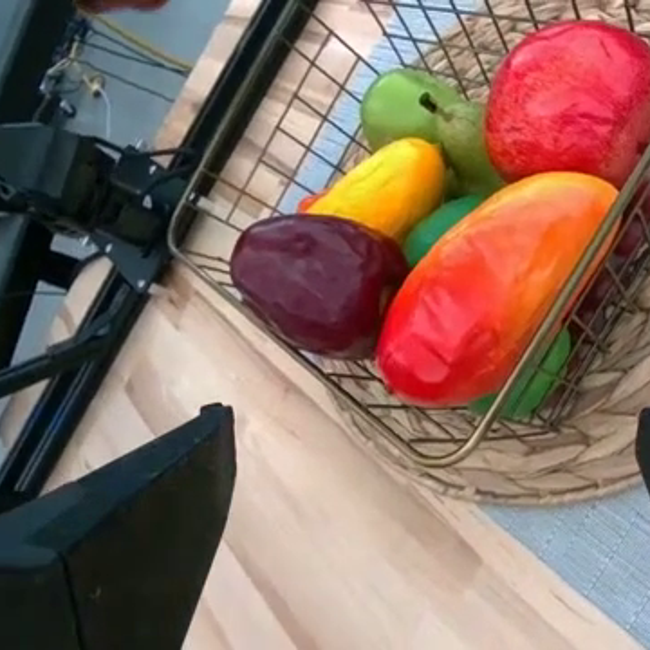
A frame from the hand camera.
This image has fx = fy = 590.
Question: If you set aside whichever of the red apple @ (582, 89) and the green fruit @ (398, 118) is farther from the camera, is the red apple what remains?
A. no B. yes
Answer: B.

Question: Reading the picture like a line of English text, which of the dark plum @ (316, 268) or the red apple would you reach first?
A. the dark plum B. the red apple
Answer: A.

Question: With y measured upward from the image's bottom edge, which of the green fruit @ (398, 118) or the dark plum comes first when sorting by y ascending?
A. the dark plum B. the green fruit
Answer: A.

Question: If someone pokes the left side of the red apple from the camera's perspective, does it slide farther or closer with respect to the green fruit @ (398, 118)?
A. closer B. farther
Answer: B.

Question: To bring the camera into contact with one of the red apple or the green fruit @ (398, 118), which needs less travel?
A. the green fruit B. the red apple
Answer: B.

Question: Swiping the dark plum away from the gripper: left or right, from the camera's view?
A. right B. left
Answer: B.

